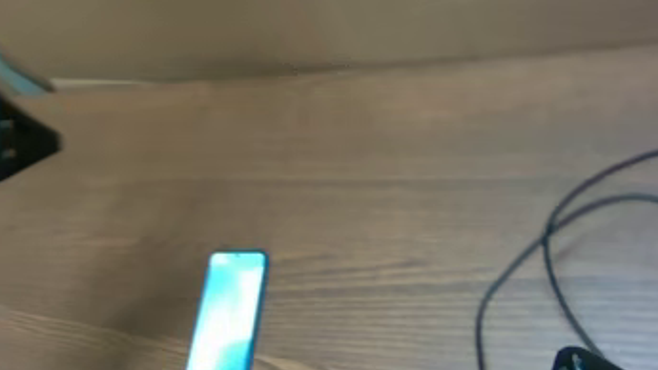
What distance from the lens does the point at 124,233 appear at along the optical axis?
32.14 inches

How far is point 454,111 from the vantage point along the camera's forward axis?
0.724 meters

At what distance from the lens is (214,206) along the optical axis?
782mm

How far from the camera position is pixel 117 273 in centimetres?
78.5

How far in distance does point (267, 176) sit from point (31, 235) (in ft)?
1.287

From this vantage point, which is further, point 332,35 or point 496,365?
point 332,35

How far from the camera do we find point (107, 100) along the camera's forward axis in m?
0.969

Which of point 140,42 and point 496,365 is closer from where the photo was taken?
point 496,365

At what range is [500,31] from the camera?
69.9 centimetres

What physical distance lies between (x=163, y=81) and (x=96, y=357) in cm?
42.8

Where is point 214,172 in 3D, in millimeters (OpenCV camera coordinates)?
(-152, -17, 808)

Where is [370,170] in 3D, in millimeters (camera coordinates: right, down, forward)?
(46, -17, 725)

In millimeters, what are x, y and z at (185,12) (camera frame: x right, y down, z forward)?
(-189, -228, 790)

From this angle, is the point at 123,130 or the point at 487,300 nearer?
the point at 487,300

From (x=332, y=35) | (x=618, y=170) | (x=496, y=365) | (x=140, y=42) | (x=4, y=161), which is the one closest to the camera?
(x=4, y=161)

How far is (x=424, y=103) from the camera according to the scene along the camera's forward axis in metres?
0.743

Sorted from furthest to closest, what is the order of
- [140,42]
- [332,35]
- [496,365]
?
[140,42]
[332,35]
[496,365]

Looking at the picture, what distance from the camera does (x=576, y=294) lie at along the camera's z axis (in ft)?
1.928

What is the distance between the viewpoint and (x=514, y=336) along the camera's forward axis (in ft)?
1.935

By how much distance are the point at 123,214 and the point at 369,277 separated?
0.370 meters

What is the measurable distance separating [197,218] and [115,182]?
17.2 centimetres

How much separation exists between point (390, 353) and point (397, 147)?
0.233m

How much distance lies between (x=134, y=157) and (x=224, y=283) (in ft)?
0.918
